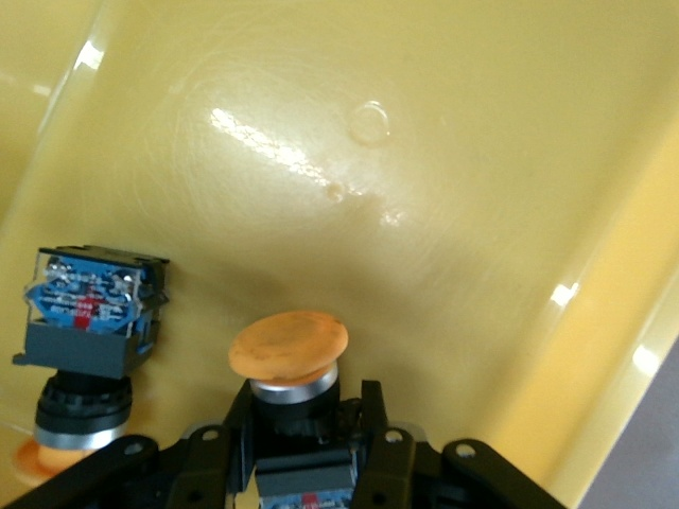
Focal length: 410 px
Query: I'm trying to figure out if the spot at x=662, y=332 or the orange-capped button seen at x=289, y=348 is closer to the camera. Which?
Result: The orange-capped button seen at x=289, y=348
